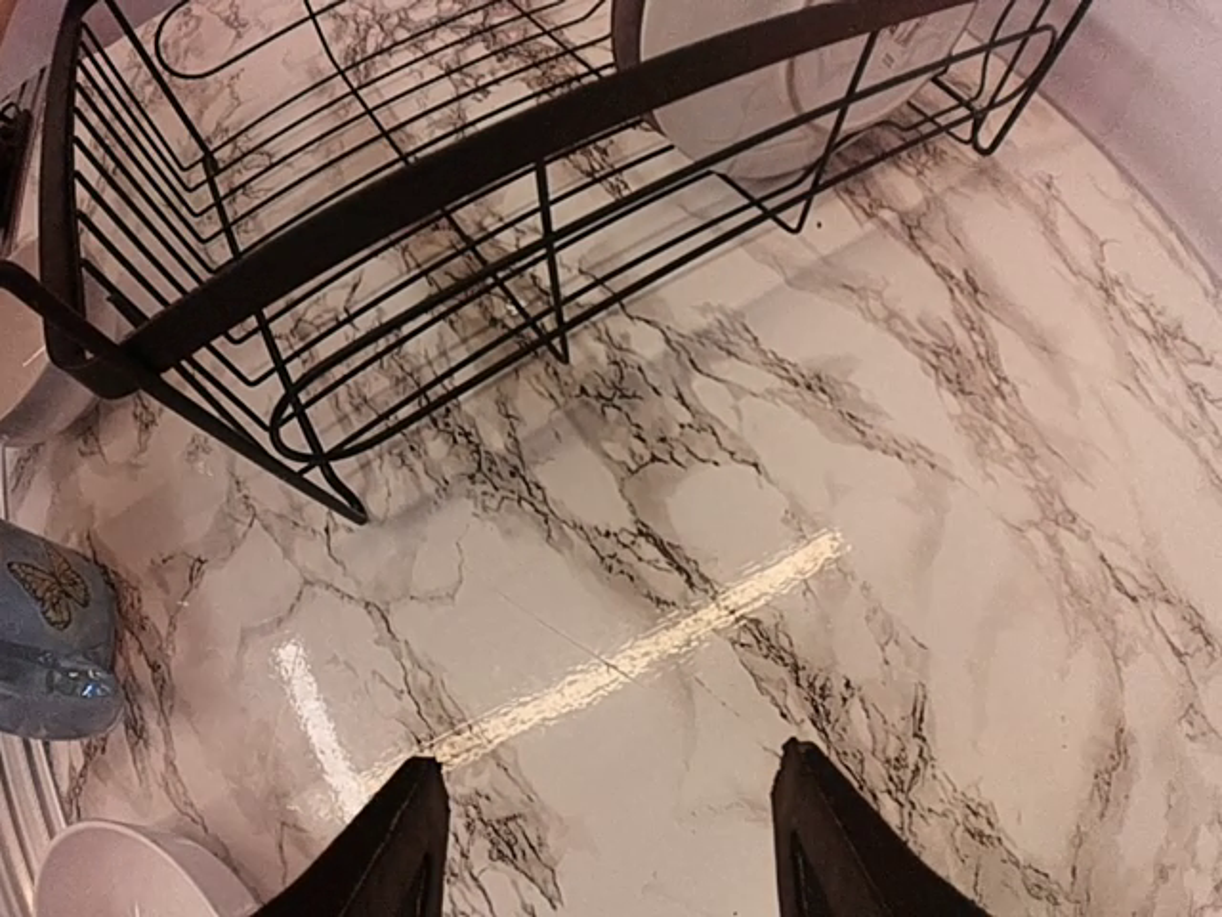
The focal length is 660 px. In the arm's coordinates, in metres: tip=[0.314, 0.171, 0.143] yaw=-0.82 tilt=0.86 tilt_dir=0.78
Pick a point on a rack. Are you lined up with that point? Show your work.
Rack: pixel (535, 130)
Spot straight below the gripper: (618, 746)
Error right in the image ≈ -0.013 m
Error up in the image ≈ 0.120 m
Image right, in the arm's axes = (cos(yaw), sin(yaw)) = (cos(-0.82), sin(-0.82)) = (0.682, -0.731)
Image up, in the arm's axes = (-sin(yaw), cos(yaw)) = (0.731, 0.682)
Move = error right × image right + error up × image up = -0.013 × (0.682, -0.731) + 0.120 × (0.731, 0.682) = (0.079, 0.091) m
New position = tip + move = (0.314, 0.171) + (0.079, 0.091) = (0.393, 0.262) m
Distance to move = √(0.079² + 0.091²) = 0.121 m
Lined up (within 0.02 m)? 0.121 ≥ 0.02, so no
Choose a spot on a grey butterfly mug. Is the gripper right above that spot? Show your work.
Grey butterfly mug: pixel (48, 631)
Spot straight below the gripper: (618, 746)
Error right in the image ≈ -0.225 m
Error up in the image ≈ 0.023 m
Image right, in the arm's axes = (cos(yaw), sin(yaw)) = (cos(-0.82), sin(-0.82)) = (0.682, -0.731)
Image up, in the arm's axes = (-sin(yaw), cos(yaw)) = (0.731, 0.682)
Move = error right × image right + error up × image up = -0.225 × (0.682, -0.731) + 0.023 × (0.731, 0.682) = (-0.137, 0.180) m
New position = tip + move = (0.314, 0.171) + (-0.137, 0.180) = (0.177, 0.351) m
Distance to move = √((-0.137)² + 0.180²) = 0.226 m
Lined up (within 0.02 m)? 0.226 ≥ 0.02, so no
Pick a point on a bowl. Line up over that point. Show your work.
Bowl: pixel (115, 870)
Spot straight below the gripper: (618, 746)
Error right in the image ≈ -0.200 m
Error up in the image ≈ -0.072 m
Image right, in the arm's axes = (cos(yaw), sin(yaw)) = (cos(-0.82), sin(-0.82)) = (0.682, -0.731)
Image up, in the arm's axes = (-sin(yaw), cos(yaw)) = (0.731, 0.682)
Move = error right × image right + error up × image up = -0.200 × (0.682, -0.731) + (-0.072) × (0.731, 0.682) = (-0.189, 0.097) m
New position = tip + move = (0.314, 0.171) + (-0.189, 0.097) = (0.125, 0.268) m
Distance to move = √((-0.189)² + 0.097²) = 0.212 m
Already lined up (within 0.02 m)? 0.212 ≥ 0.02, so no
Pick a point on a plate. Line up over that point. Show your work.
Plate: pixel (764, 96)
Spot straight below the gripper: (618, 746)
Error right in the image ≈ 0.062 m
Error up in the image ≈ 0.220 m
Image right, in the arm's axes = (cos(yaw), sin(yaw)) = (cos(-0.82), sin(-0.82)) = (0.682, -0.731)
Image up, in the arm's axes = (-sin(yaw), cos(yaw)) = (0.731, 0.682)
Move = error right × image right + error up × image up = 0.062 × (0.682, -0.731) + 0.220 × (0.731, 0.682) = (0.203, 0.105) m
New position = tip + move = (0.314, 0.171) + (0.203, 0.105) = (0.517, 0.276) m
Distance to move = √(0.203² + 0.105²) = 0.229 m
Already lined up (within 0.02 m)? 0.229 ≥ 0.02, so no
